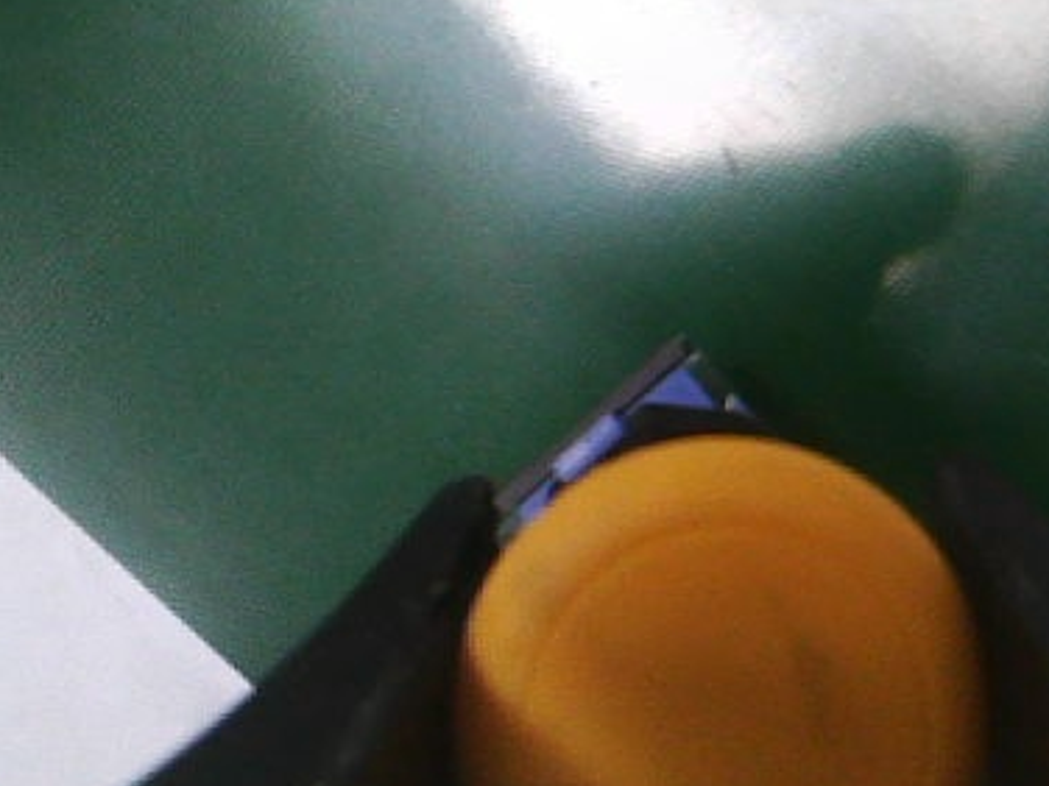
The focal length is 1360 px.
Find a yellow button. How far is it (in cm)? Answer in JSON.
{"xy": [721, 695], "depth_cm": 8.9}
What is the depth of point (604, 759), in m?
0.087
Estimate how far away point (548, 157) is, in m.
0.175
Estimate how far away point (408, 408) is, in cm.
17.9
